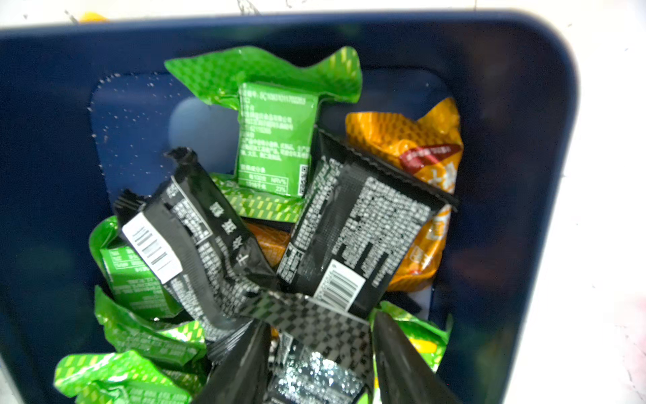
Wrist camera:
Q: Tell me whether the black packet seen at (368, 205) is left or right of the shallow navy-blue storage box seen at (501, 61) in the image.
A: left
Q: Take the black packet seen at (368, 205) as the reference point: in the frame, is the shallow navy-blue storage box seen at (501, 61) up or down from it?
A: up
